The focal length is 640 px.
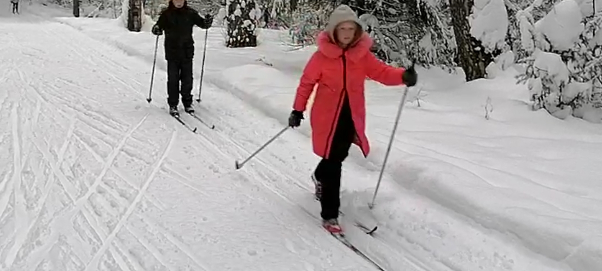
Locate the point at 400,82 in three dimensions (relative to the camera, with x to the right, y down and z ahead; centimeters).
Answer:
(81, -44, 525)

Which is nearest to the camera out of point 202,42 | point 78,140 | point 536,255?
point 536,255

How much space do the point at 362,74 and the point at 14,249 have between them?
2.97m

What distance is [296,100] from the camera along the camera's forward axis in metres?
5.63

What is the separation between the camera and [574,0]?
26.2 ft

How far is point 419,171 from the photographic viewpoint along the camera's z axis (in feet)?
20.3

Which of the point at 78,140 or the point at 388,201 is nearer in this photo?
the point at 388,201

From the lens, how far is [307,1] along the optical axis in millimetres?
11448

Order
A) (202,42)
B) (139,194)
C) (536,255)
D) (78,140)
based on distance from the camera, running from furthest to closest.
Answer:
1. (202,42)
2. (78,140)
3. (139,194)
4. (536,255)

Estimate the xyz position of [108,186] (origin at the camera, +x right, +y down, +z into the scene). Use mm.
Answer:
(-1792, 475, 5897)

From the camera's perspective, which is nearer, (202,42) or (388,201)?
(388,201)

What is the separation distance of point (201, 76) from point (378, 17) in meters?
3.58

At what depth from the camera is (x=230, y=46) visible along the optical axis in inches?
608

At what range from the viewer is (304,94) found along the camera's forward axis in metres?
5.49

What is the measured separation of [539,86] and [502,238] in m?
4.17

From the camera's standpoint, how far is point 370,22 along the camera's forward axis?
10988mm

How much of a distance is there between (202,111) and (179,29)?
1273 mm

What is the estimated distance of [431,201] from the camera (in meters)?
5.77

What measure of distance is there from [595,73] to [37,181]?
6819 millimetres

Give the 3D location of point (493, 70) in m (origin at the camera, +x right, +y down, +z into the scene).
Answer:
(3.11, -1.07, 10.49)

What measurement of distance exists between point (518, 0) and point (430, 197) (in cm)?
703

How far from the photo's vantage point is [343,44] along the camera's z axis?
5272mm
